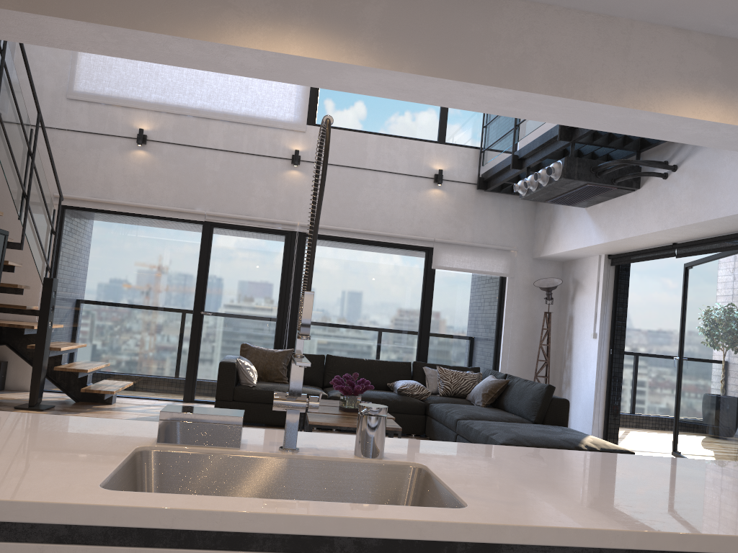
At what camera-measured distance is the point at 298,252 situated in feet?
24.2

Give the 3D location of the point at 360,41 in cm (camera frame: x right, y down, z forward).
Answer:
(-4, -112, 293)

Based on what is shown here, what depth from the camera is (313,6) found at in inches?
114

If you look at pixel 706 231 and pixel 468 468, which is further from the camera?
pixel 706 231

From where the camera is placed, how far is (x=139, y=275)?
7131mm

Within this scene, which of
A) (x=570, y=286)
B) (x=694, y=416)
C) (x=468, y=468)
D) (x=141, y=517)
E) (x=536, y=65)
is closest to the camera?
(x=141, y=517)

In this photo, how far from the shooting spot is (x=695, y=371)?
251 inches

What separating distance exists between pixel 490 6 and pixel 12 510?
2.86 meters

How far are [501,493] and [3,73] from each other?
489cm

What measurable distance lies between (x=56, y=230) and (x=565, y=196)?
487 centimetres

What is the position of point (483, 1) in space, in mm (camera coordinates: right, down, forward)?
(545, -1354, 3030)

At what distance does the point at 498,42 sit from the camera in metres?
3.03

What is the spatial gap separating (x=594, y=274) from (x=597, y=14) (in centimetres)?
433

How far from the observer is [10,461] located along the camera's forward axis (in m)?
1.27

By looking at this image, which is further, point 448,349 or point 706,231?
point 448,349

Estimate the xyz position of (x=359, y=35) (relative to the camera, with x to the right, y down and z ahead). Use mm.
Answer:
(-45, -1149, 2927)

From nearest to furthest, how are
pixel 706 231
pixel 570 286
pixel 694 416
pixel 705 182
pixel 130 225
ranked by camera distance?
1. pixel 705 182
2. pixel 706 231
3. pixel 694 416
4. pixel 130 225
5. pixel 570 286

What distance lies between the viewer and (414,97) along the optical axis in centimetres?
325

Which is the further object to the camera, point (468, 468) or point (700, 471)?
point (700, 471)

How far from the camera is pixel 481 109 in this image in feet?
10.9

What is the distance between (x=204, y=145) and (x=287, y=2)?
4623mm

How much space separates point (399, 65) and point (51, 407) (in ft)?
15.6

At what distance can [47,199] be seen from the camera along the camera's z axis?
5.87m
